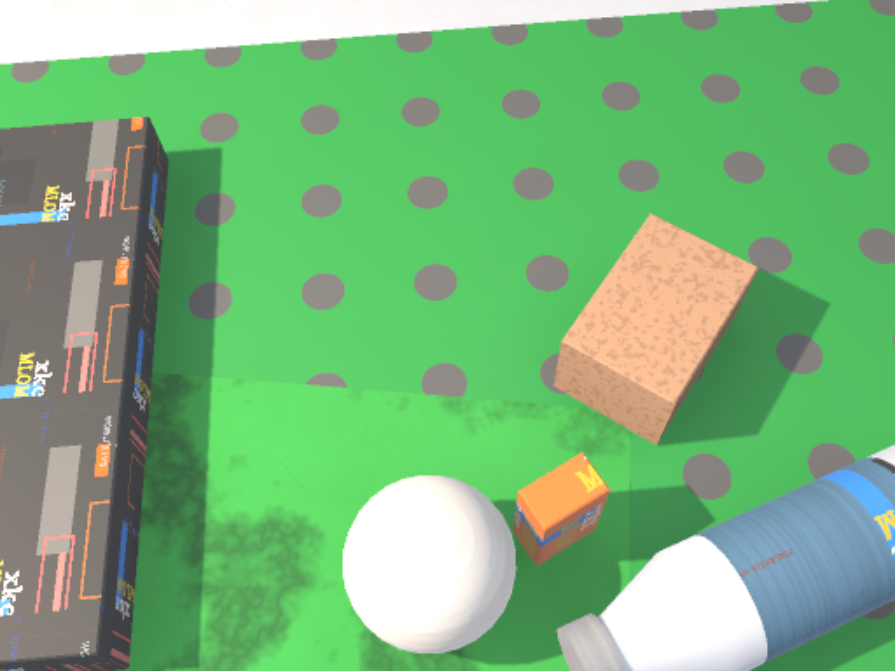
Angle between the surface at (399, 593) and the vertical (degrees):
53°
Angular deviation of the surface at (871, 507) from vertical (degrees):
79°
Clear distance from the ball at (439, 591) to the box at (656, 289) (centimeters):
6.9 centimeters
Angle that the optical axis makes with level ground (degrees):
61°
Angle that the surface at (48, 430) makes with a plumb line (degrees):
90°
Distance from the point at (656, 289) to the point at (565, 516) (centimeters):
10.7 centimeters
